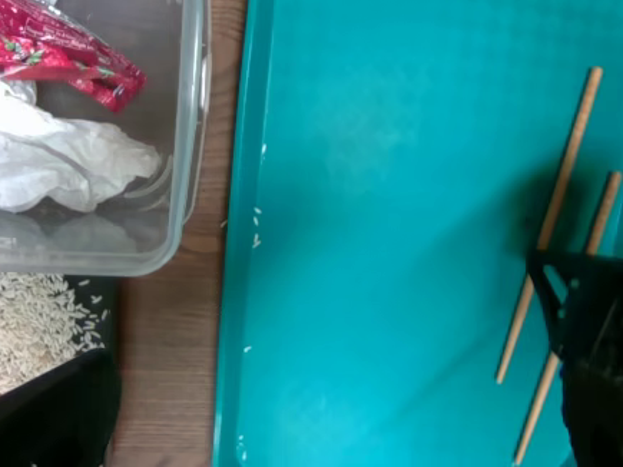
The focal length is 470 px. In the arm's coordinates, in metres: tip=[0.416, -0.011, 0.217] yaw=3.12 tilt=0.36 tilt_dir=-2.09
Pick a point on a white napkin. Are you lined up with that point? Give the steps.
White napkin: pixel (13, 152)
Spot straight below the gripper: (283, 215)
Gap right in the picture: about -0.144 m
Gap up in the picture: about 0.041 m
Picture right, in the arm's axes = (cos(yaw), sin(yaw)) = (cos(3.12), sin(3.12)) = (-1.000, 0.022)
Picture up, in the arm's axes = (-sin(yaw), cos(yaw)) = (-0.022, -1.000)
Move = gap right * picture right + gap up * picture up = -0.144 * (-1.000, 0.022) + 0.041 * (-0.022, -1.000) = (0.143, -0.044) m
Goal = tip + move = (0.416, -0.011) + (0.143, -0.044) = (0.559, -0.055) m
Length of the move = sqrt(0.143^2 + (-0.044)^2) = 0.150 m
Lined up (within 0.02 m)? 0.150 >= 0.02, so no
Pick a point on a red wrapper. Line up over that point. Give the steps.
Red wrapper: pixel (13, 45)
Spot straight below the gripper: (283, 215)
Gap right in the picture: about -0.129 m
Gap up in the picture: about 0.092 m
Picture right, in the arm's axes = (cos(yaw), sin(yaw)) = (cos(3.12), sin(3.12)) = (-1.000, 0.022)
Picture up, in the arm's axes = (-sin(yaw), cos(yaw)) = (-0.022, -1.000)
Move = gap right * picture right + gap up * picture up = -0.129 * (-1.000, 0.022) + 0.092 * (-0.022, -1.000) = (0.127, -0.095) m
Goal = tip + move = (0.416, -0.011) + (0.127, -0.095) = (0.543, -0.106) m
Length of the move = sqrt(0.127^2 + (-0.095)^2) = 0.159 m
Lined up to begin with (within 0.02 m)? 0.159 >= 0.02, so no
